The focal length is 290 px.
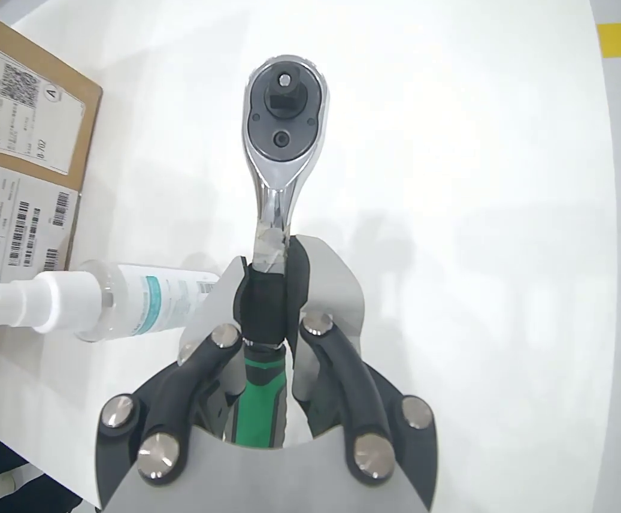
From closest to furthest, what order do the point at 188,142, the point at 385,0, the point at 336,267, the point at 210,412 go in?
the point at 210,412 < the point at 336,267 < the point at 385,0 < the point at 188,142

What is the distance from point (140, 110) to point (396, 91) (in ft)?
0.755

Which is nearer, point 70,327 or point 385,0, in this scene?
point 70,327

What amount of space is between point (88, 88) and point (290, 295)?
0.314 m

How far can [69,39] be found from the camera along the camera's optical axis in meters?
0.300

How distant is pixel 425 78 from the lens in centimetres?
17.8

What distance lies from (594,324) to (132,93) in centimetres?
38.4

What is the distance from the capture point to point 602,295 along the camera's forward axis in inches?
5.70

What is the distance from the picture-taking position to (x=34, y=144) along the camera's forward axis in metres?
0.217

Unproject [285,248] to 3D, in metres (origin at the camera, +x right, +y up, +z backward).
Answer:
(-0.010, 0.002, -0.112)

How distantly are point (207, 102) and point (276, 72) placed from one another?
0.555 feet

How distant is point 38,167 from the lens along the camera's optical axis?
22.3cm

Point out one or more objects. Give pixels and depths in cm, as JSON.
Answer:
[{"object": "ratchet", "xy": [285, 121], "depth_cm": 9.8}]

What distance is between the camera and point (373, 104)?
18.7 cm

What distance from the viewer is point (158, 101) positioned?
0.806ft

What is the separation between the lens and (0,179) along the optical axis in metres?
0.198

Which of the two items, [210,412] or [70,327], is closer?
[210,412]

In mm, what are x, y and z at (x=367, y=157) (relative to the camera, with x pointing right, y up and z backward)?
(37, 61, -185)
